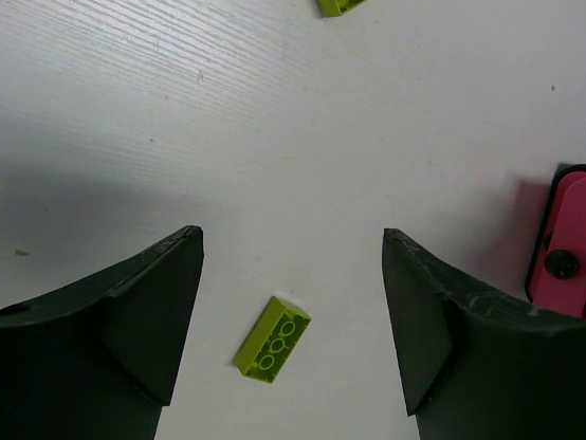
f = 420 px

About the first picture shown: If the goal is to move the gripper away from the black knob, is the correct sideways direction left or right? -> left
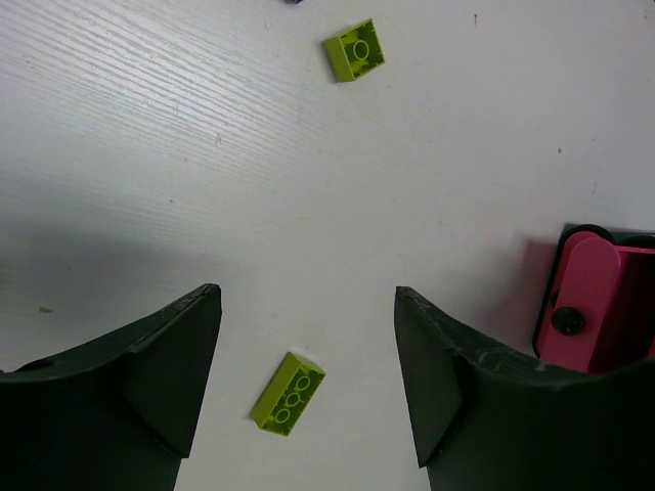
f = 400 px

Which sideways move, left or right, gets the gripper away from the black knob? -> left
